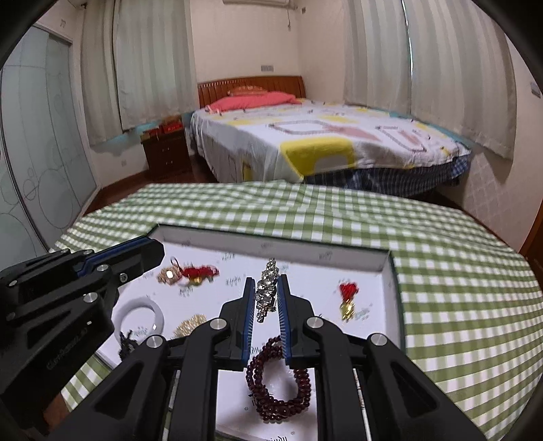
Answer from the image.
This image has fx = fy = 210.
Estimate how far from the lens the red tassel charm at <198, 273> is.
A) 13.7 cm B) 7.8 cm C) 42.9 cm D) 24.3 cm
D
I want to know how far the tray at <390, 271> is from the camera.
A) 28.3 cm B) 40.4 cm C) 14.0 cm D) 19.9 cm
D
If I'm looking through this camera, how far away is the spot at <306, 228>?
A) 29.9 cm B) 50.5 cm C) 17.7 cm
A
